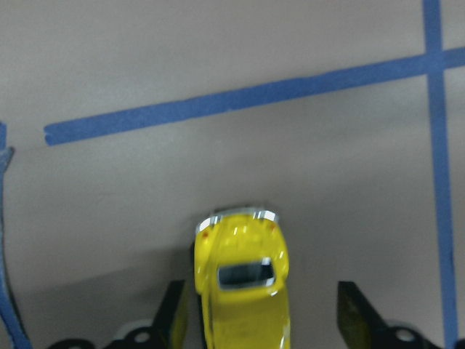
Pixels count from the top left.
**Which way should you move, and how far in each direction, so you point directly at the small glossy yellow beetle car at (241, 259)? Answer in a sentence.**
It needs 9 mm to the left and 16 mm up.

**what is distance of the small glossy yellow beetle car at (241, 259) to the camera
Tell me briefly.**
Approximately 165 mm.

